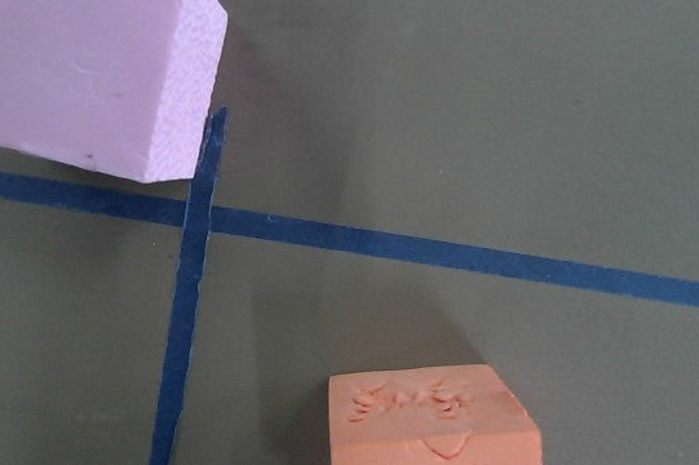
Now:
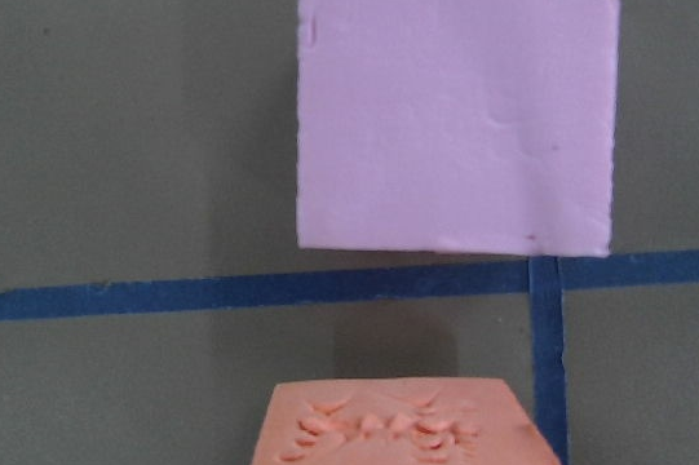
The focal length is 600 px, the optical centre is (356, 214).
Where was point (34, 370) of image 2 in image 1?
out of view
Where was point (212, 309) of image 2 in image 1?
out of view
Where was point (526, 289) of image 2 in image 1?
[180, 225]
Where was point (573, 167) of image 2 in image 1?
[129, 112]
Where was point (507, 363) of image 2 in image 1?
[154, 280]
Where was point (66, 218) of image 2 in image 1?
out of view
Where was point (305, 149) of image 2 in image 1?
out of view
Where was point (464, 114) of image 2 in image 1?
[57, 56]
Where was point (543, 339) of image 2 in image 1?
[186, 266]
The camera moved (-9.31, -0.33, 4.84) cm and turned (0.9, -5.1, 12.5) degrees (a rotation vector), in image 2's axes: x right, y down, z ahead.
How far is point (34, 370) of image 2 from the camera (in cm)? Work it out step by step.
Match in image 1: out of view, so can't triangulate
Estimated depth ≈ 18.3 cm
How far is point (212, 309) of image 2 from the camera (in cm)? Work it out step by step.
Match in image 1: out of view, so can't triangulate
Estimated depth ≈ 18.1 cm
